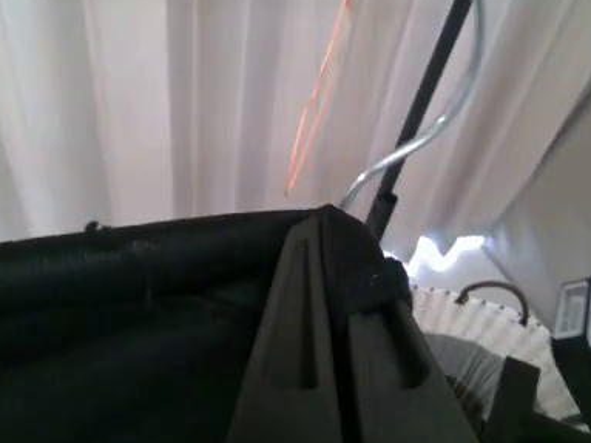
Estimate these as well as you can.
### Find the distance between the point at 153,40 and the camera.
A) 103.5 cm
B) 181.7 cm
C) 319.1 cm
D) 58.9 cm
A)

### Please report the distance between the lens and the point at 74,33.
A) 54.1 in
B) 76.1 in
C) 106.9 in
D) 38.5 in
D)

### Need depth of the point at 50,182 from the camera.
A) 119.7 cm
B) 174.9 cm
A)

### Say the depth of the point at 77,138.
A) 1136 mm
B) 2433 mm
A)

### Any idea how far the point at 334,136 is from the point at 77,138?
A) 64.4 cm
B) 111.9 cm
A)

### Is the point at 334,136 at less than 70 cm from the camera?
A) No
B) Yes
A)

